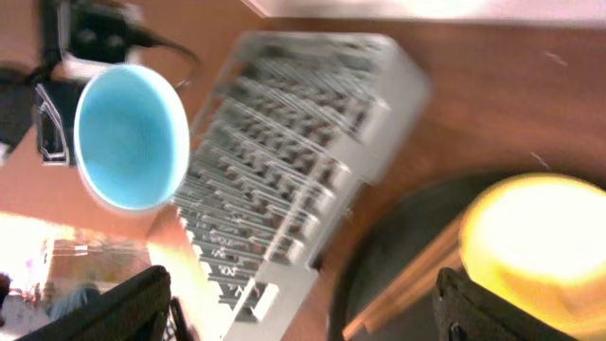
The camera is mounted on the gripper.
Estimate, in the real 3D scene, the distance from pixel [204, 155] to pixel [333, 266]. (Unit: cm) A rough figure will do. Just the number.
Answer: 49
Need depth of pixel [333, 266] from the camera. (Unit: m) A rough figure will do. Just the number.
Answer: 0.44
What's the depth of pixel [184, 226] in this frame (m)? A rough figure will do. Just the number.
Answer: 0.71
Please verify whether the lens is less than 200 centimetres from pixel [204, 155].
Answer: yes
